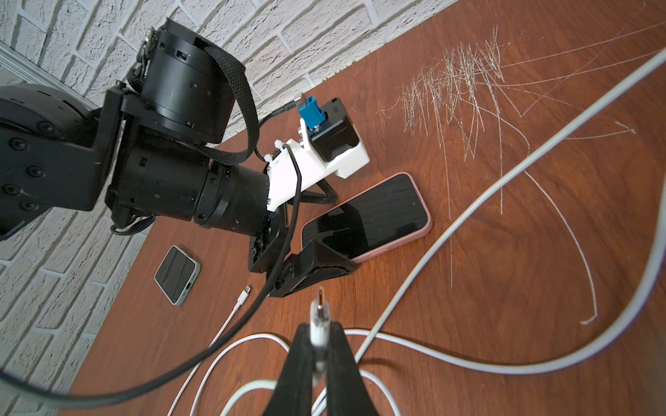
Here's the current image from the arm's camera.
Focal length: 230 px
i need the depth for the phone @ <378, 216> 261 mm
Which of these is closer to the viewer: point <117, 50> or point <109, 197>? point <109, 197>
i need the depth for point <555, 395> 135 mm
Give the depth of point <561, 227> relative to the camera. 169 mm
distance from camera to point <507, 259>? 178 mm
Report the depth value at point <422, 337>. 186 mm
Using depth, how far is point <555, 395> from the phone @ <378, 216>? 171 mm
